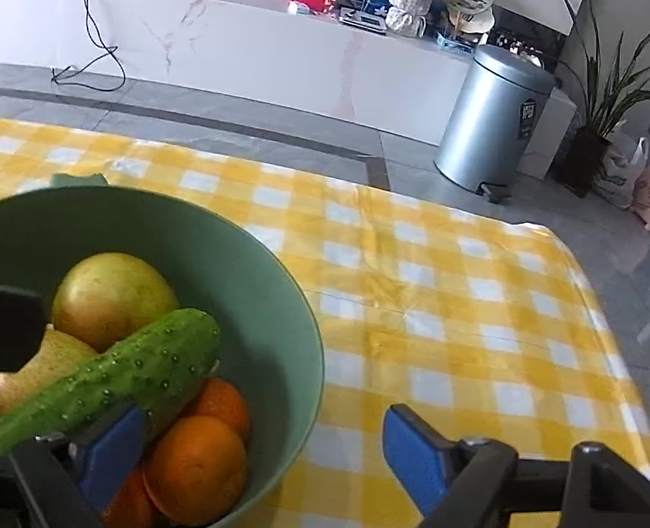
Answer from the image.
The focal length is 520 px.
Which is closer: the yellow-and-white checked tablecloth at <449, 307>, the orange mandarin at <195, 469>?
The nearer one is the orange mandarin.
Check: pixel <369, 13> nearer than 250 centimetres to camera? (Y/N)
Y
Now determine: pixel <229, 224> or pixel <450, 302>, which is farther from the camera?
Pixel <450, 302> sits farther back.
